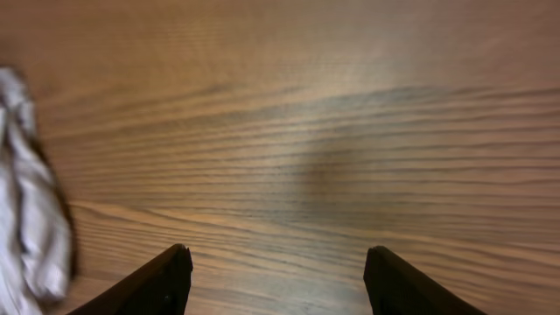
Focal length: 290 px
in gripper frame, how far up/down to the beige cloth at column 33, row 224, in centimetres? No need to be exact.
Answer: Down: 12 centimetres
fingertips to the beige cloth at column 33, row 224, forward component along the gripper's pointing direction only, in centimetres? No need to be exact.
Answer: Approx. 17 centimetres
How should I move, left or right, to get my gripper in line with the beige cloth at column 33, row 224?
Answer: Left
